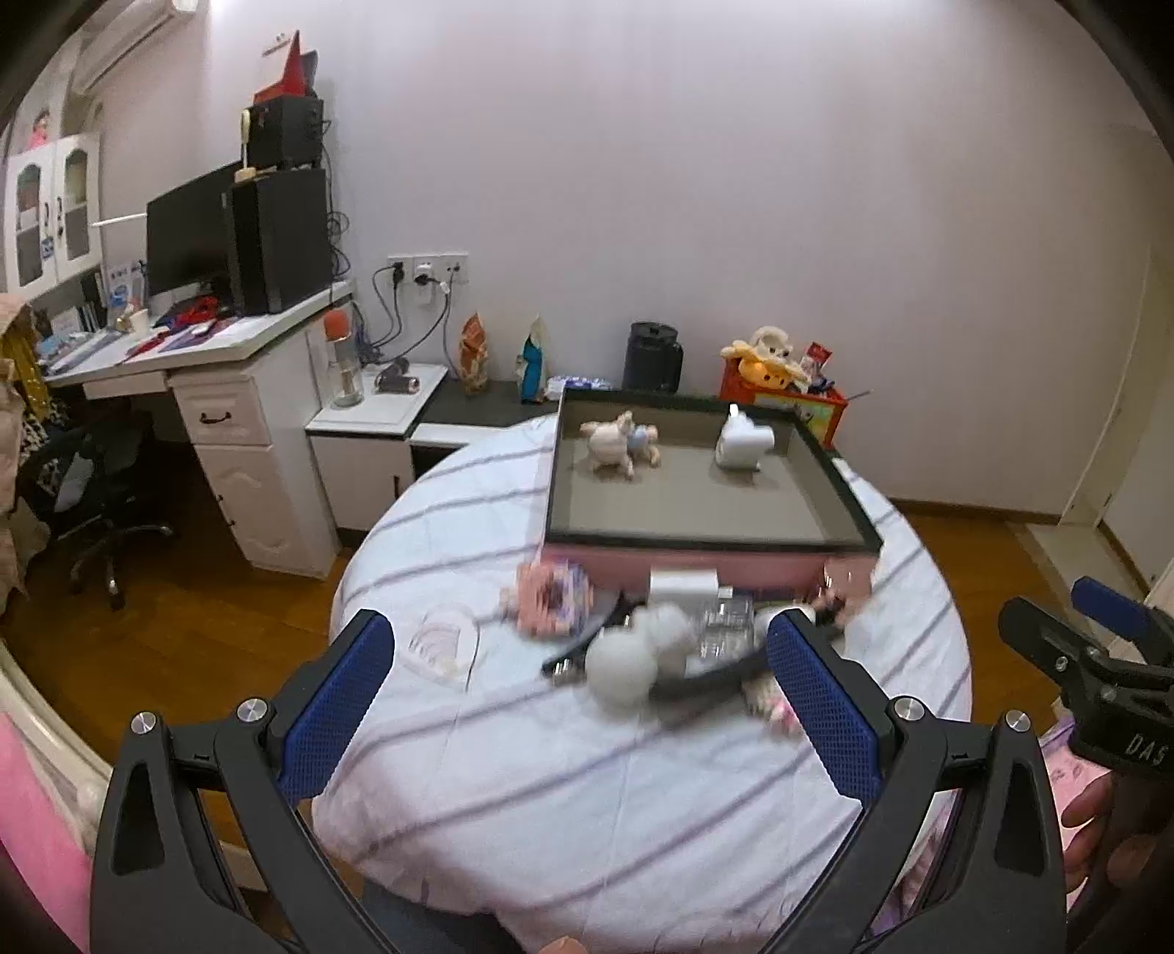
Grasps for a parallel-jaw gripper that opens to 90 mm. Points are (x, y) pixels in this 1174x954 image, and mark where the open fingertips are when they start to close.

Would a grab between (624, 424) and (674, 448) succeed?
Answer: No

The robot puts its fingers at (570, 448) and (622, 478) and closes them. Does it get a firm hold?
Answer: No

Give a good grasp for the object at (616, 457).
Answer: [[580, 445], [659, 434]]

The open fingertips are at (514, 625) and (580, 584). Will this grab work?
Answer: No

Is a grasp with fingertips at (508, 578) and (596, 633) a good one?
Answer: Yes

